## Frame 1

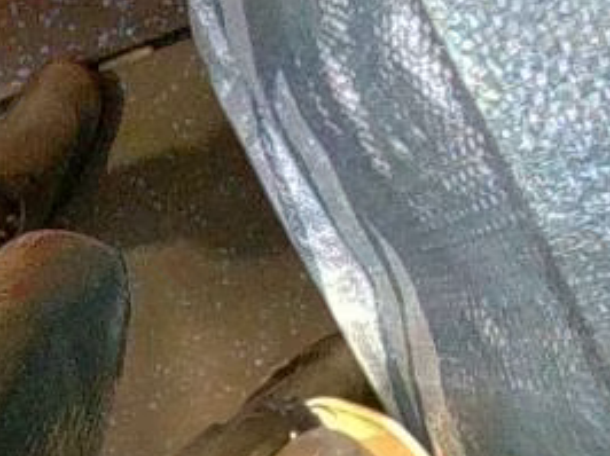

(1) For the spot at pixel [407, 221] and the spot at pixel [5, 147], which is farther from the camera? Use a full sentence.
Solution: Comparing the spot at pixel [5, 147] and the spot at pixel [407, 221], the more distant object is the spot at pixel [5, 147].
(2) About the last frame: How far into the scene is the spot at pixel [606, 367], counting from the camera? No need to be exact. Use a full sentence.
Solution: Looking through the camera, the spot at pixel [606, 367] is about 7 inches away.
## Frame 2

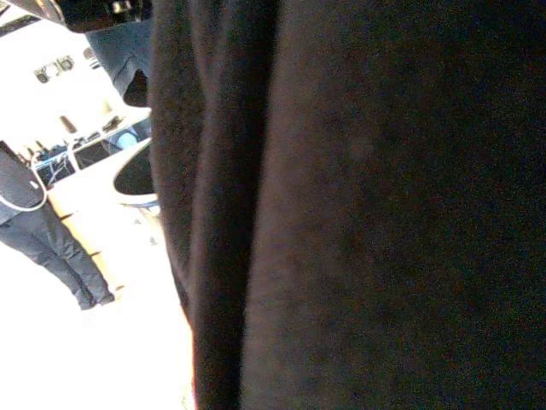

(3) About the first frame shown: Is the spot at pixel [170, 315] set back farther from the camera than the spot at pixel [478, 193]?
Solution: Yes
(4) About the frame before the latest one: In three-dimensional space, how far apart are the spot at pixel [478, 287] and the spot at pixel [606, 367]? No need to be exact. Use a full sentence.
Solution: distance from the spot at pixel [478, 287] to the spot at pixel [606, 367] is roughly 2 inches
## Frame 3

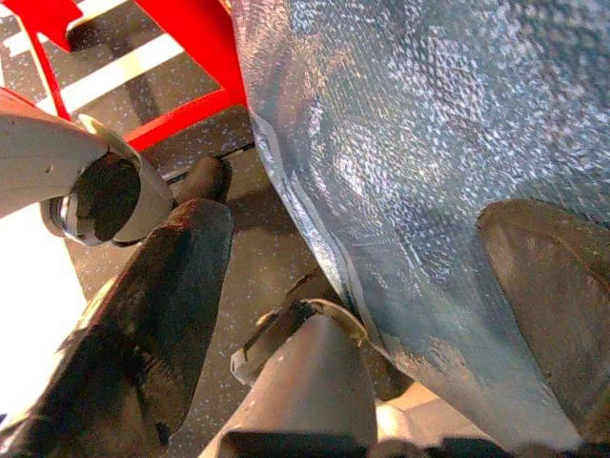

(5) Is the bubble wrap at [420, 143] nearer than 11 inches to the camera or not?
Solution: Yes
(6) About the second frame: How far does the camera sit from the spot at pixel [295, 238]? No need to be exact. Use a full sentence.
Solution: In camera coordinates, the spot at pixel [295, 238] has a depth of 3 inches.
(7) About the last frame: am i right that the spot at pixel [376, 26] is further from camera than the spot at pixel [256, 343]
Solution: No
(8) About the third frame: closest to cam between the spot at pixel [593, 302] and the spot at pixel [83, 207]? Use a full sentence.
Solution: When the spot at pixel [593, 302] and the spot at pixel [83, 207] are compared by distance to the camera, the closer is the spot at pixel [593, 302].
